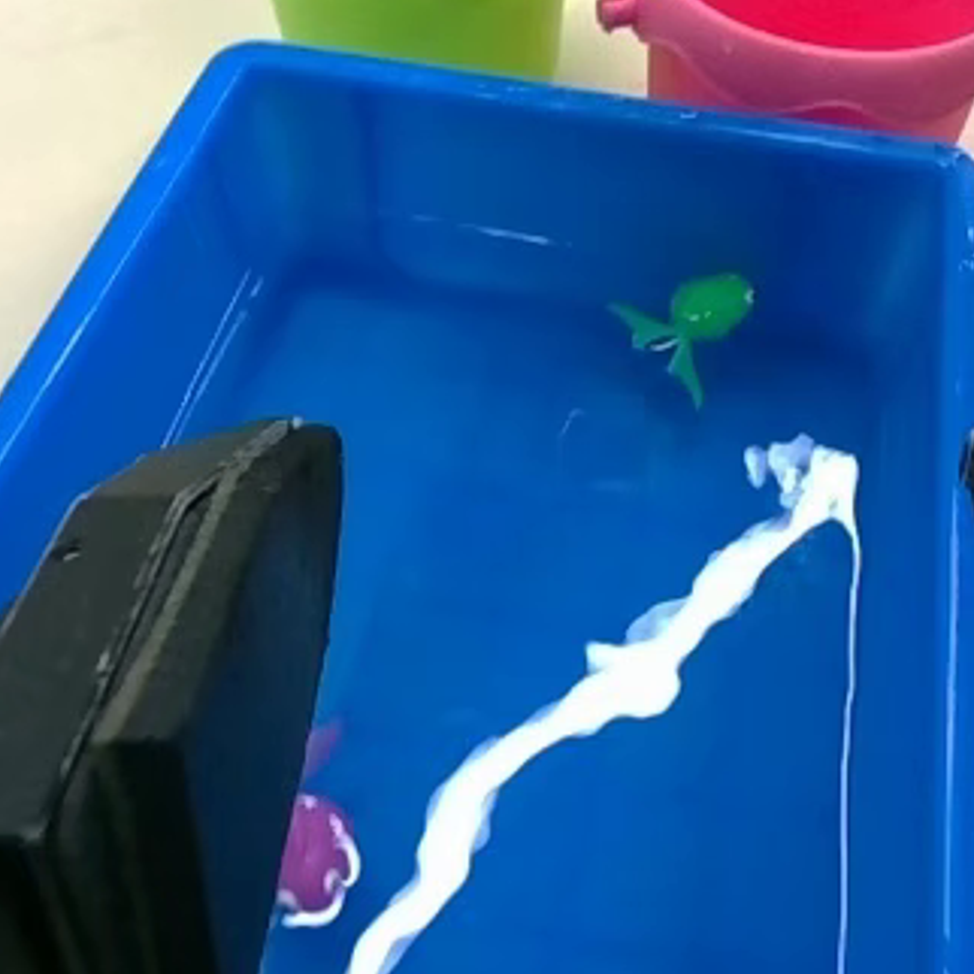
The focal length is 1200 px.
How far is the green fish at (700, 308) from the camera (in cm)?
32.6
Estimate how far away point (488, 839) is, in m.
0.23
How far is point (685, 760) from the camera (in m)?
0.24
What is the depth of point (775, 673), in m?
0.26
